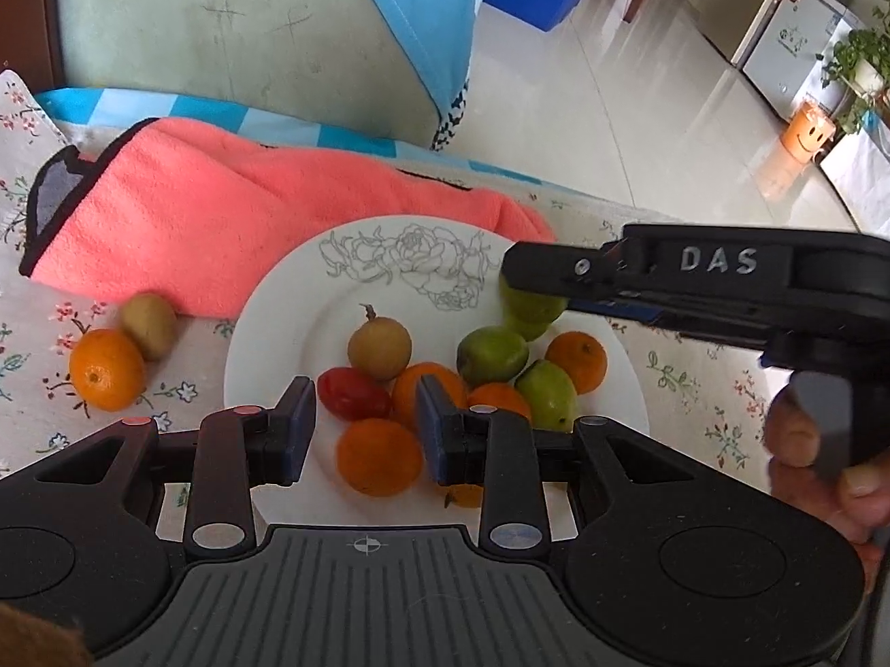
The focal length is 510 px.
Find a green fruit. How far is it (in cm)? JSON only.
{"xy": [490, 353], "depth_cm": 21.6}
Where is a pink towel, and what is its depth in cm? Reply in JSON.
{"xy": [188, 211], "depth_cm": 23.6}
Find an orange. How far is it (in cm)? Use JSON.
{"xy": [105, 362], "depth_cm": 17.9}
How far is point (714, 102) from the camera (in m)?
1.667
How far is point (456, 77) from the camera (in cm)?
34.0
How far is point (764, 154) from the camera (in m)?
1.496
